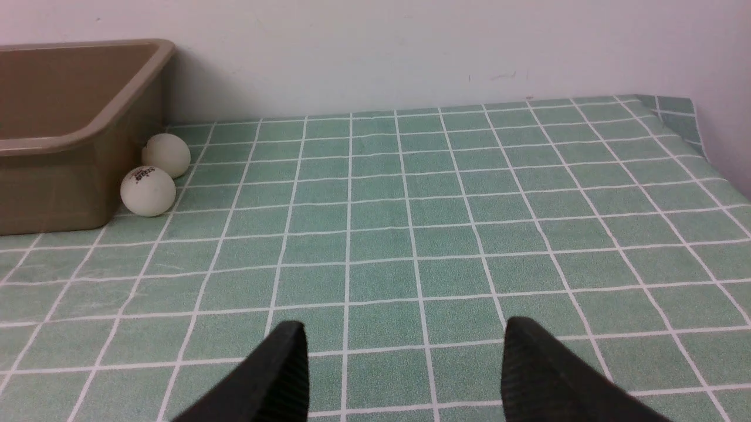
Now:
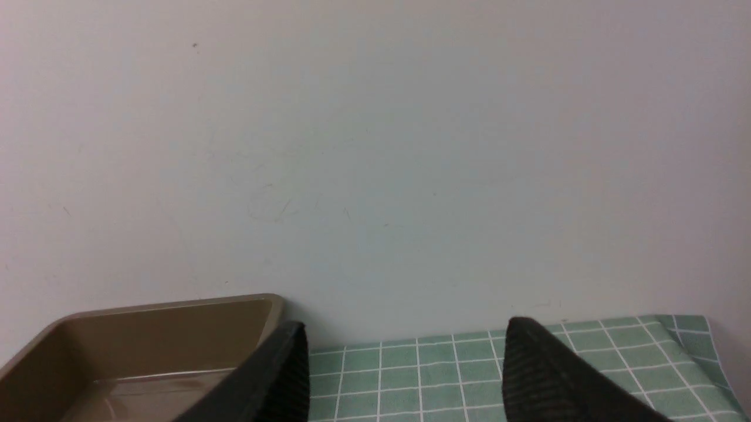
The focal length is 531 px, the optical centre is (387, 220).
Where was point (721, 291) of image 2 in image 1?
[715, 68]
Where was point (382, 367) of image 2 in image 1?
[307, 139]
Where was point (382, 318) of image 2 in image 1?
[309, 84]
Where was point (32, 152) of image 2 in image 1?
out of view
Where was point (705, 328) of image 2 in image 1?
[691, 111]
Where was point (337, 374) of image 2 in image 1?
[249, 144]
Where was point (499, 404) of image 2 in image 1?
[445, 172]
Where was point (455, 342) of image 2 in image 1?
[398, 118]
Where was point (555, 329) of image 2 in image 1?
[517, 105]
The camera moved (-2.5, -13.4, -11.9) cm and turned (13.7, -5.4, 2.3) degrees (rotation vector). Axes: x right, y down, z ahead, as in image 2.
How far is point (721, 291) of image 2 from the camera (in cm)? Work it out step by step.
In image 1: (715, 68)
Lens distortion: small
With the camera's turn undone = (715, 68) rotated by (-13.7, 5.4, -2.3) degrees = (768, 180)
Shift in y = 180 - 291 = -111 px
Pixels from centre = 180 - 220 = -40 px
Depth = (focal length * move down - pixels from centre * move ahead) / shift = (531 * (-13.4) - (-40) * (-11.9)) / (-111) = (-7115.4 - 476) / (-111) = -7591.4 / (-111) = 68.4 cm
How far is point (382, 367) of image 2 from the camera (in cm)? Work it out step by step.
In image 1: (307, 139)
Lens distortion: small
With the camera's turn undone = (307, 139) rotated by (-13.7, 5.4, -2.3) degrees = (358, 269)
Shift in y = 269 - 367 = -98 px
Pixels from centre = 269 - 220 = 49 px
Depth = (focal length * move down - pixels from centre * move ahead) / shift = (531 * (-13.4) - 49 * (-11.9)) / (-98) = (-7115.4 - (-583.1)) / (-98) = -6532.3 / (-98) = 66.7 cm
